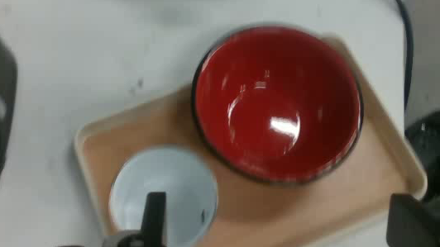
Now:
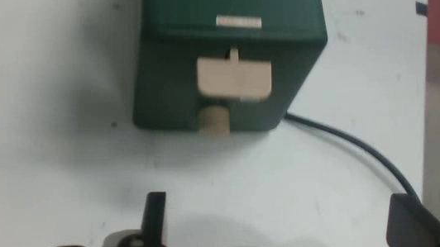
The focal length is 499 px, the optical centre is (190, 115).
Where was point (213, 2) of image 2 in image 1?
out of view
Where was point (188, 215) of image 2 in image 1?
[217, 27]
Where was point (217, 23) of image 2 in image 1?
out of view
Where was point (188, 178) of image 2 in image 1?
[214, 1]
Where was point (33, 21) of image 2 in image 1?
out of view
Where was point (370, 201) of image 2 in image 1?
[361, 6]
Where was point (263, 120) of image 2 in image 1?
out of view
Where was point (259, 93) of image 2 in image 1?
out of view
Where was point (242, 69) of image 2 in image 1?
out of view
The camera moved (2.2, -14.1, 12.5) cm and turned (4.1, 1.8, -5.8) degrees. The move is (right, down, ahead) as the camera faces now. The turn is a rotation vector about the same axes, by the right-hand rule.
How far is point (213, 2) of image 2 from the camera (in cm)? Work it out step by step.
Match in image 1: out of view, so can't triangulate
Estimated depth ~ 33.4 cm
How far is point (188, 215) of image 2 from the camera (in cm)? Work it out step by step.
Match in image 1: (217, 27)
Lens distortion: small
Corrected for the turn = (217, 27) rotated by (-4.1, -1.8, 5.8) degrees = (208, 66)
Disparity in y = 66 - 215 = -149 px
Pixels from centre = 66 - 115 = -49 px
Depth = (focal length * move down - pixels from centre * move ahead) / disparity = (499 * (-14.1) - (-49) * 12.5) / (-149) = (-7035.9 - (-612.5)) / (-149) = -6423.4 / (-149) = 43.1 cm
